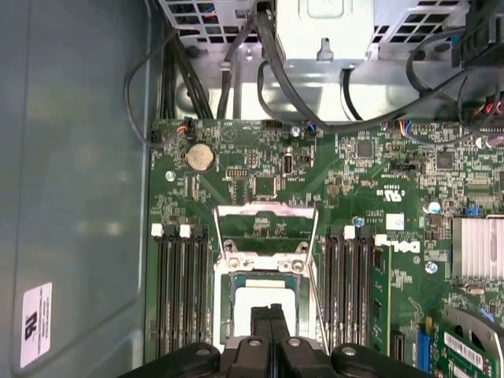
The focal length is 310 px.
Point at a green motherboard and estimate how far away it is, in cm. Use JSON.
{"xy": [352, 228], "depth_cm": 21.3}
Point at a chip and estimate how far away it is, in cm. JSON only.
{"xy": [365, 146], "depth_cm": 23.2}
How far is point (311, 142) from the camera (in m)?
0.23
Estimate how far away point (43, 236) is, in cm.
13.2
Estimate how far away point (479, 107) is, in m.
0.23
